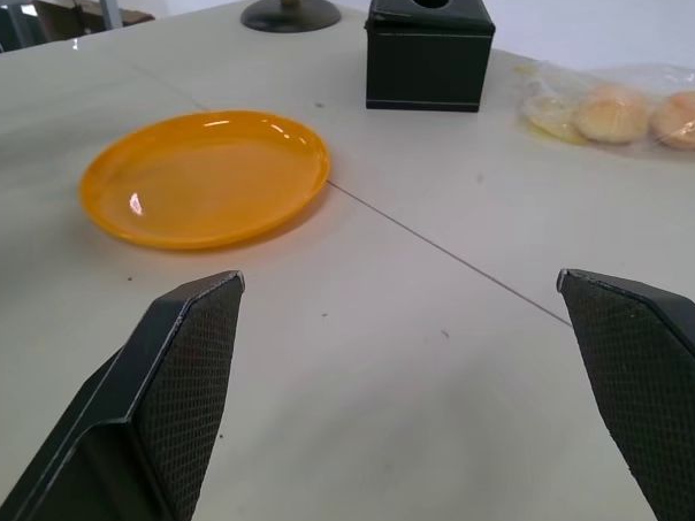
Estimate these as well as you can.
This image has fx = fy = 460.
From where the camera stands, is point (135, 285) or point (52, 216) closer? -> point (135, 285)
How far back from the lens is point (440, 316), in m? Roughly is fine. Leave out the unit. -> 0.28
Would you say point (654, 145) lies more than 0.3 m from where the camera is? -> Yes.
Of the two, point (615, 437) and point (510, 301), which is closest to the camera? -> point (615, 437)
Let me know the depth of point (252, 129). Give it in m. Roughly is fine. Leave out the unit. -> 0.44
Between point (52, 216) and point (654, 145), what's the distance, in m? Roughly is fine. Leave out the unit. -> 0.54
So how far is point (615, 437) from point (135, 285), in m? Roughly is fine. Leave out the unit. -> 0.28
